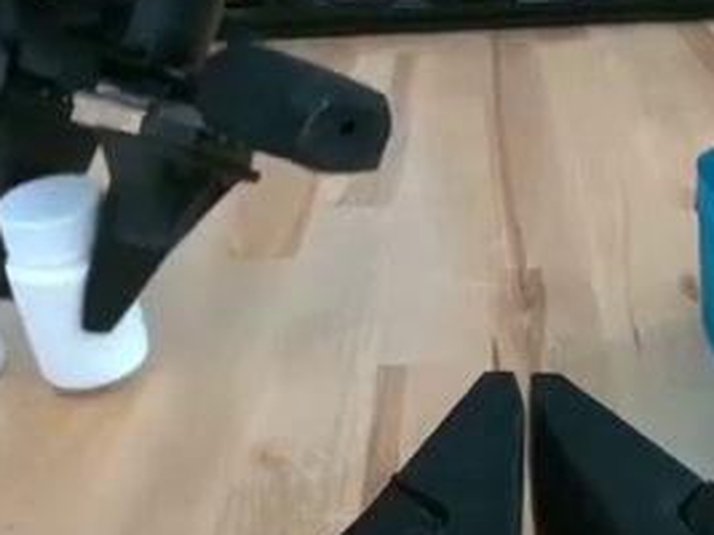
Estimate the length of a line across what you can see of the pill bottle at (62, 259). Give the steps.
True size ≈ 7.8 cm
Edge pixels: (36, 179), (104, 385)
Size in the image = √((104 − 36)² + (385 − 179)²) = 217 px
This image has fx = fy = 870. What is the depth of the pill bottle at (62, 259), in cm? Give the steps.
Depth = focal length × true size ÷ size in the image = 870 × 7.8 ÷ 217 = 31.3 cm
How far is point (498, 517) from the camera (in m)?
0.069
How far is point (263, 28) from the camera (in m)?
0.691
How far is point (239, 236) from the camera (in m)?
0.428
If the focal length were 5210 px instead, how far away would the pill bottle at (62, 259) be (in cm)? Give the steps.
Depth = focal length × true size ÷ size in the image = 5210 × 7.8 ÷ 217 = 187.3 cm
